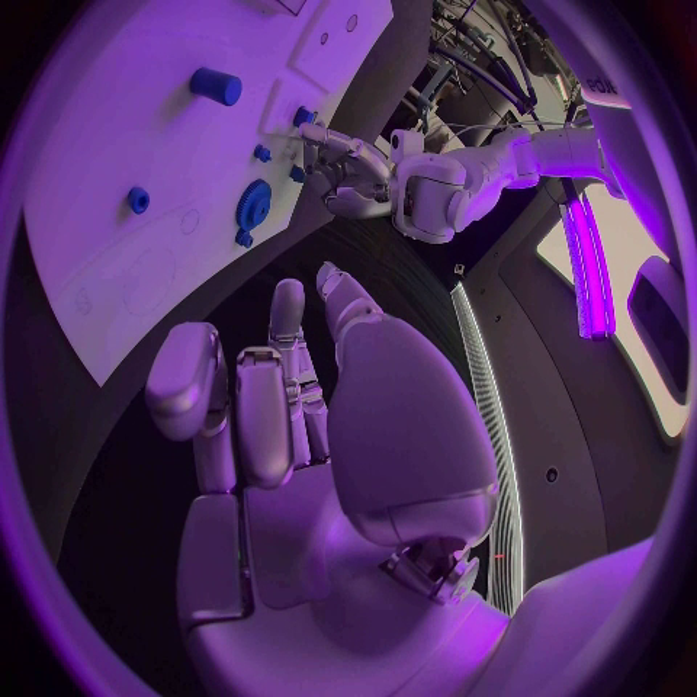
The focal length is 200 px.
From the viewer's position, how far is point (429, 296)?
2.105 m

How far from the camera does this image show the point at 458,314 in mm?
2351

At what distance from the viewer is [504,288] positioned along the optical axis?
1822mm

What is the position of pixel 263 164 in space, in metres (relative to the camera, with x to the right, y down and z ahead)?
(-0.100, -0.186, 0.194)

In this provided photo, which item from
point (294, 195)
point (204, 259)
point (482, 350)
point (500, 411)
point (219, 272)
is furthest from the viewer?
point (482, 350)

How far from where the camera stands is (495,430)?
1.275 metres

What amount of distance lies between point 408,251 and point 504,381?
5.717ft

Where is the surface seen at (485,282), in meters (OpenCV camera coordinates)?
(1.896, -0.705, 2.143)

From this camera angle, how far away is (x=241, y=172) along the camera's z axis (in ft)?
0.558

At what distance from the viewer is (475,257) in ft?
7.800

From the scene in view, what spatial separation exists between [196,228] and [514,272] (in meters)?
2.806

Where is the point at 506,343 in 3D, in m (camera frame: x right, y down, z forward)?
(1.608, -0.041, 1.540)

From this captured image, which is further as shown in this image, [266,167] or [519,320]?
[519,320]

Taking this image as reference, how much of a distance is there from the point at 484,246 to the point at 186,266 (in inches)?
130.52

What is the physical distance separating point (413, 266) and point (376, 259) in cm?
83.4

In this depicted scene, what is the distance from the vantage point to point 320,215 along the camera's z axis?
0.564m

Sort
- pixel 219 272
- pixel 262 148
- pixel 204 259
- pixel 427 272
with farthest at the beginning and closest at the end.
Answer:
pixel 427 272
pixel 219 272
pixel 204 259
pixel 262 148

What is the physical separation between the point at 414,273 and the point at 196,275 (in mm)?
2300

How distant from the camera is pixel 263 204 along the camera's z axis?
0.221 meters

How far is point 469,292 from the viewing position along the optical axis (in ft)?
7.684

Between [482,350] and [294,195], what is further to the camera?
[482,350]

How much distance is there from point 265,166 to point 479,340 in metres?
2.312
